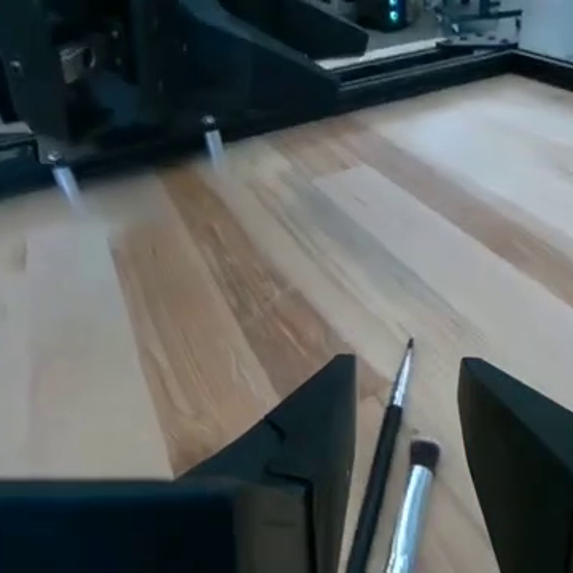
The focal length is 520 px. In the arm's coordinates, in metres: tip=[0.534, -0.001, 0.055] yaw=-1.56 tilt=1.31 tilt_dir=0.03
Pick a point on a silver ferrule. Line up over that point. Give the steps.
Silver ferrule: at (420, 476)
Going straight down, the gripper lands at: (417, 537)
Error right in the picture ≈ 0.003 m
Error up in the picture ≈ 0.018 m
Picture right, in the arm's axes = (cos(yaw), sin(yaw)) = (cos(-1.56), sin(-1.56)) = (0.011, -1.000)
Picture up, in the arm's axes = (-sin(yaw), cos(yaw)) = (1.000, 0.011)
Move = error right × picture right + error up × picture up = 0.003 × (0.011, -1.000) + 0.018 × (1.000, 0.011) = (0.018, -0.003) m
Target = tip + move = (0.534, -0.001) + (0.018, -0.003) = (0.552, -0.004) m
Length of the move = √(0.018² + (-0.003)²) = 0.018 m
Lined up already (within 0.02 m)? 0.018 < 0.02, so yes
